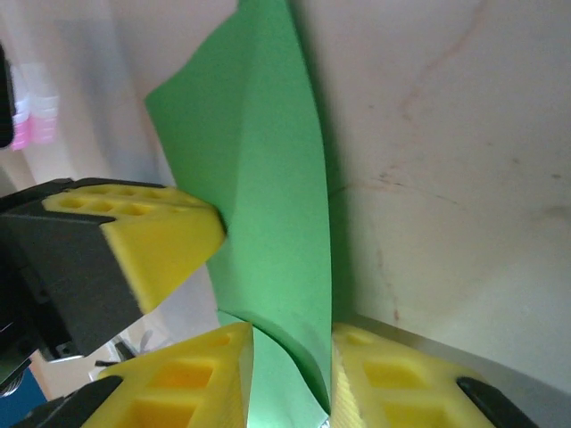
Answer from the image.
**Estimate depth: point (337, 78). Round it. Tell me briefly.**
Approximately 3 inches.

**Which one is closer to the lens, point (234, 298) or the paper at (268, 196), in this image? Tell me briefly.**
The closer one is the paper at (268, 196).

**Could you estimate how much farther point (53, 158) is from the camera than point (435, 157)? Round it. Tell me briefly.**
About 12 inches further away.

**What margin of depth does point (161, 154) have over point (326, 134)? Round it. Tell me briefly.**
It's 3 inches deeper.

